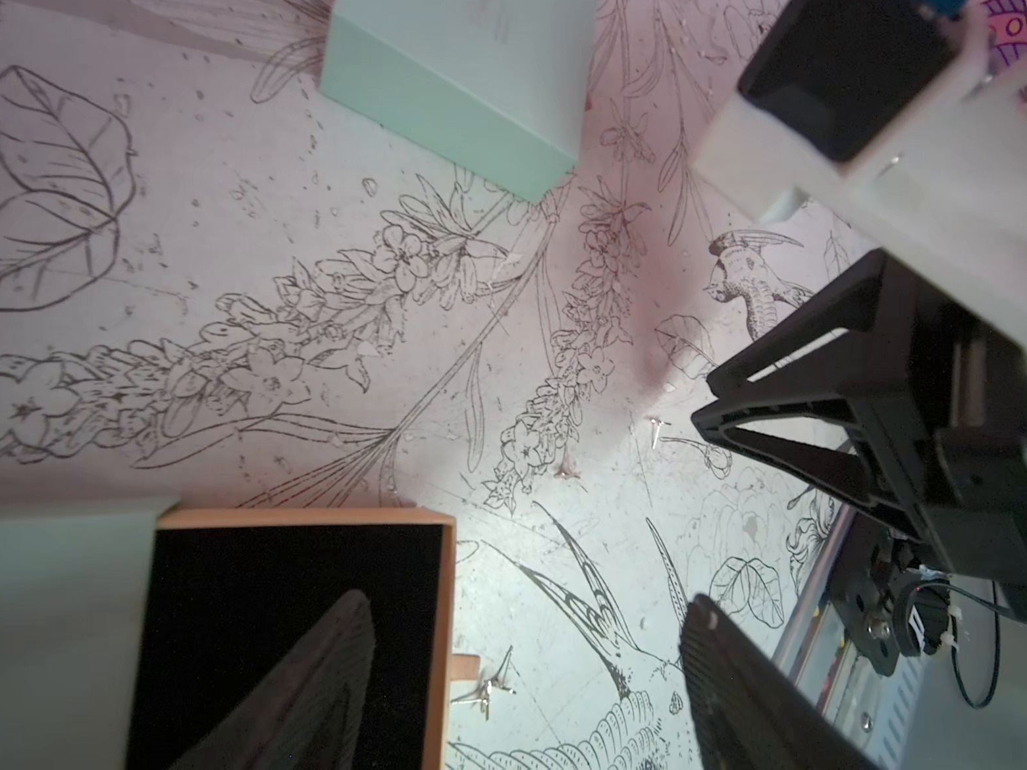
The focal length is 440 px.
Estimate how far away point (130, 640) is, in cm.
9.0
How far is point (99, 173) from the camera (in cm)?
12.5
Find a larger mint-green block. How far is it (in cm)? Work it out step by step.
Position in the image: (461, 60)
Endpoints: (325, 61), (585, 93)
Apparent span = √((585 - 325)² + (93 - 61)²) = 262 px
True span ≈ 9.5 cm
Distance = focal length × true span / apparent span = 440 × 9.5 / 262 = 16.0 cm
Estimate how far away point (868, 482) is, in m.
0.153
